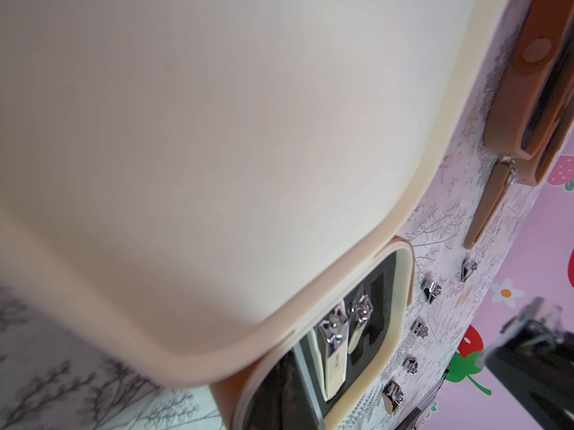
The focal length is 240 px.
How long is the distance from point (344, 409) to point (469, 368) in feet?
2.19

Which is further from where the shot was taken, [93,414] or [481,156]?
[481,156]

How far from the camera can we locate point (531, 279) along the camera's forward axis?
1.779 feet

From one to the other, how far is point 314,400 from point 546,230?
732 mm

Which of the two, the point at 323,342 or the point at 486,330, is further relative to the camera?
the point at 486,330

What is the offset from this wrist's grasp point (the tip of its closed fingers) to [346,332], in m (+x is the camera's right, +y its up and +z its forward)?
(0.030, -0.001, 0.022)

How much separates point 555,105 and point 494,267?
11.84 inches

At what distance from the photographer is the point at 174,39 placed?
4.3cm

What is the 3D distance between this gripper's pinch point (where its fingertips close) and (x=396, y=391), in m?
0.26

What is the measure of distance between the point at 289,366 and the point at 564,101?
0.984 feet

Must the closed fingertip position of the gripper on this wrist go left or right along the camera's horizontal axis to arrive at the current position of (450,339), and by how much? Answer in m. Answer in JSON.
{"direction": "right", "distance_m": 0.288}

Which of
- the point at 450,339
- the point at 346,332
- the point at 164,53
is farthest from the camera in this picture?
the point at 450,339

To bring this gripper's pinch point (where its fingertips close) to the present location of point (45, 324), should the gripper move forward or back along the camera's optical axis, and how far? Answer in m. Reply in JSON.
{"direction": "back", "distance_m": 0.044}

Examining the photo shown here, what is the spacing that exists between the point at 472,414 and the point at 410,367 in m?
0.50

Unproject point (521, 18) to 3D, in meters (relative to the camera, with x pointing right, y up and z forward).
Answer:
(0.136, 0.107, 0.145)

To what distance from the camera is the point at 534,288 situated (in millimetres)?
537

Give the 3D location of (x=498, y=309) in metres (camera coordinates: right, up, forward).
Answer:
(0.506, -0.212, 0.574)

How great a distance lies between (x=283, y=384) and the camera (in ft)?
0.23

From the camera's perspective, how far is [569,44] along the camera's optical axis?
173mm

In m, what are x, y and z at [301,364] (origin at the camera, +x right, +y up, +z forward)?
(0.005, -0.046, 0.078)

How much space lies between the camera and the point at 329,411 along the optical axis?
0.14 metres

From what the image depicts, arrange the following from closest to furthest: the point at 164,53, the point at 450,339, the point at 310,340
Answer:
1. the point at 164,53
2. the point at 310,340
3. the point at 450,339

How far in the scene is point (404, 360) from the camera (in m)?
0.26

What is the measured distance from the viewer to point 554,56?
143 mm

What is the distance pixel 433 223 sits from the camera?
17.3cm

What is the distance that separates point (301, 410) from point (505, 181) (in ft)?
0.86

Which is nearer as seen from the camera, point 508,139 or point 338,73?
point 338,73
